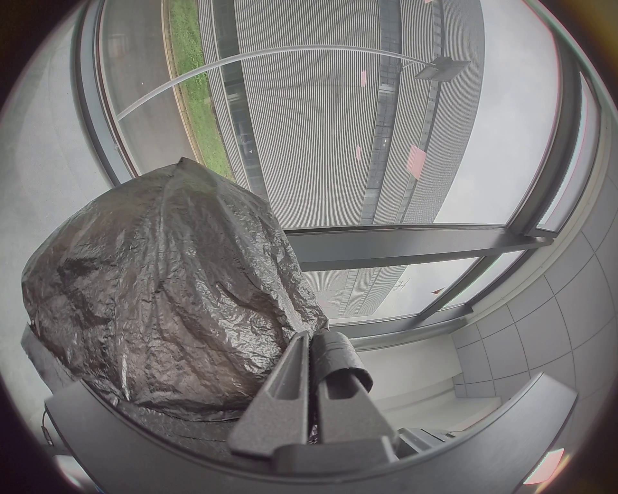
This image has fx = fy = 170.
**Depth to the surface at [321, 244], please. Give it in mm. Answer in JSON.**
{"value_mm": 655}

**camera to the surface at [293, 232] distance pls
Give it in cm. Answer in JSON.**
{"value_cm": 70.1}

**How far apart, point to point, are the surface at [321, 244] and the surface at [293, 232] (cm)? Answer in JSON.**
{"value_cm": 13.3}

